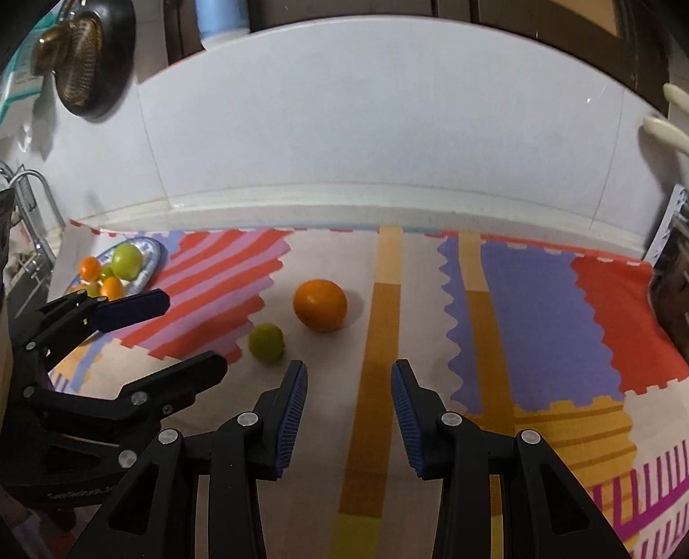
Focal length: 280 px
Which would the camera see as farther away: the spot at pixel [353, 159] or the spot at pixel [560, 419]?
The spot at pixel [353, 159].
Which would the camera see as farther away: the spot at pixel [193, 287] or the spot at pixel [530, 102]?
The spot at pixel [193, 287].
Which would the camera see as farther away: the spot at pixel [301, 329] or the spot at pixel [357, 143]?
The spot at pixel [357, 143].
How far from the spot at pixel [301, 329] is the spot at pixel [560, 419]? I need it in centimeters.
Roughly 22.0cm.
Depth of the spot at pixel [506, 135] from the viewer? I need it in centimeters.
Roughly 21.3cm.
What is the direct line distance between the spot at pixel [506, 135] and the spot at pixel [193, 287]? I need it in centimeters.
Roughly 36.6cm.
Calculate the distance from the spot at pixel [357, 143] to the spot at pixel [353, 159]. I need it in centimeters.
Roughly 1.9cm.
